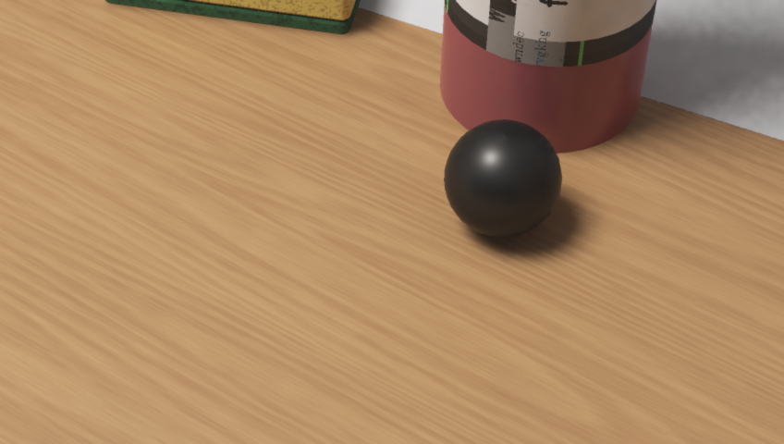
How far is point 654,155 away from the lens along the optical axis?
0.58 m

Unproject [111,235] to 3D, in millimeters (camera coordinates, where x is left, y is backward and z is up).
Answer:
(96, -546, -5)

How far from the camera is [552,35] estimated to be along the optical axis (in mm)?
544

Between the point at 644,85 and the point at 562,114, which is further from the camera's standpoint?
the point at 644,85

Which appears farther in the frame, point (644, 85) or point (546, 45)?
point (644, 85)

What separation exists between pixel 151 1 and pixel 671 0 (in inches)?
8.24

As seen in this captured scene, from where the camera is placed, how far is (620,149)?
1.915 ft

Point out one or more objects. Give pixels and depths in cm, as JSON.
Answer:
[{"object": "ball", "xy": [503, 178], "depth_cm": 52.1}]

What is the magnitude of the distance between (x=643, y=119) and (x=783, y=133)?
0.168 ft

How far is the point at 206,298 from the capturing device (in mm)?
526

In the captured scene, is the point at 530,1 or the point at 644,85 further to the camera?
the point at 644,85

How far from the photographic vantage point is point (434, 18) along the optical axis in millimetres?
638

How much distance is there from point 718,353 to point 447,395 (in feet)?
0.29

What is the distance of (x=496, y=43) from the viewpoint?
0.55 metres

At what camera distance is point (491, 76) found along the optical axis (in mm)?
565

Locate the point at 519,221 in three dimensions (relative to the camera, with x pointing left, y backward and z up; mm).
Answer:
(-42, -528, 0)

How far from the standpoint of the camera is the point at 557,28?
541mm

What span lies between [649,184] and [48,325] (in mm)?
215
